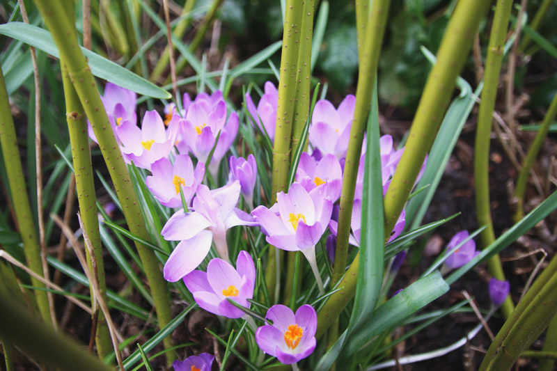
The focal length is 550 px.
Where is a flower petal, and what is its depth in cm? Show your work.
Location: (187, 256)
Endpoints: (164, 278), (212, 232)
Size in pixels = sqrt((212 - 164)^2 + (278 - 232)^2) = 66 px
Physical size ≈ 3.9 cm
Depth = focal length * physical size / size in pixels = 550 * 3.9 / 66 = 32.5 cm
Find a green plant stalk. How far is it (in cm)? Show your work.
Location: (87, 202)
Endpoints: (64, 72), (104, 358)
Size in pixels = sqrt((104 - 64)^2 + (358 - 72)^2) = 289 px
Physical size ≈ 17.5 cm
Depth = focal length * physical size / size in pixels = 550 * 17.5 / 289 = 33.3 cm
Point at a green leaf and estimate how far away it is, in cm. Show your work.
Location: (398, 309)
Endpoints: (344, 349), (441, 278)
Size in pixels = sqrt((441 - 344)^2 + (349 - 278)^2) = 120 px
Physical size ≈ 7.3 cm
Depth = focal length * physical size / size in pixels = 550 * 7.3 / 120 = 33.5 cm
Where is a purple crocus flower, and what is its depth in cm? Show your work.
Location: (297, 222)
Endpoints: (290, 186), (322, 293)
Size in pixels = sqrt((322 - 290)^2 + (293 - 186)^2) = 112 px
Physical size ≈ 6.6 cm
Depth = focal length * physical size / size in pixels = 550 * 6.6 / 112 = 32.4 cm
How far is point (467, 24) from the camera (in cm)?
24.0
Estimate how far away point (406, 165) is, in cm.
27.9
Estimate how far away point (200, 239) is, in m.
0.33
